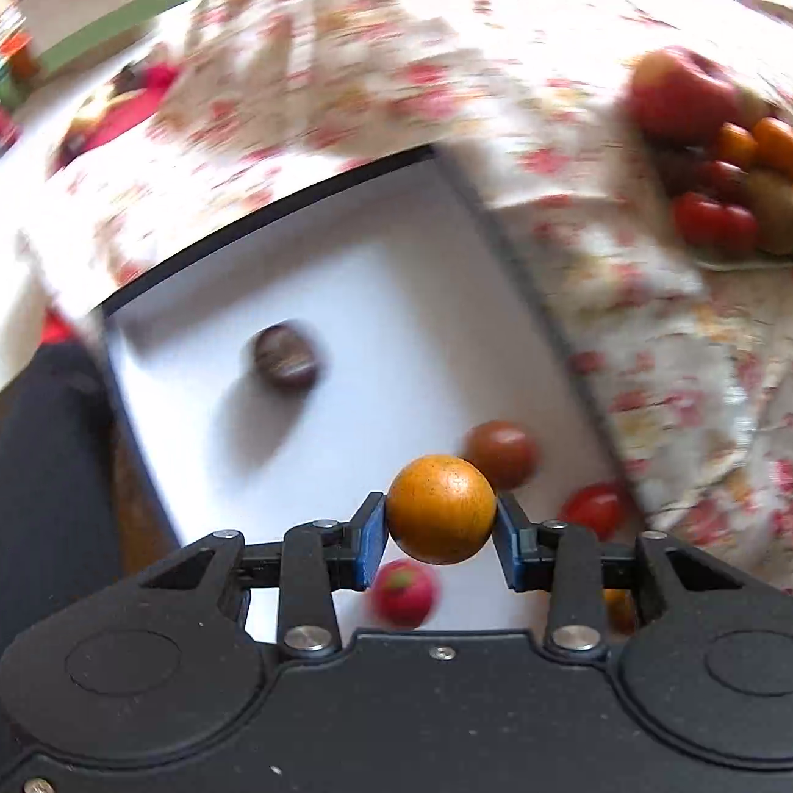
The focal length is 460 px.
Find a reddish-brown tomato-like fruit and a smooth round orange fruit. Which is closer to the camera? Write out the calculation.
Reddish-brown tomato-like fruit: pixel (500, 454), depth ≈ 21.3 cm
Smooth round orange fruit: pixel (441, 518), depth ≈ 12.7 cm
Depths: 12.7 < 21.3
Answer: smooth round orange fruit
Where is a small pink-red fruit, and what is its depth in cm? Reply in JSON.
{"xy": [405, 593], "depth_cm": 19.4}
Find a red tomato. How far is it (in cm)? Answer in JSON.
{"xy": [595, 510], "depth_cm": 21.5}
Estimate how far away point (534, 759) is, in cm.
3.8
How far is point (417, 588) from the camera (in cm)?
19.7
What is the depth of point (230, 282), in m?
0.237
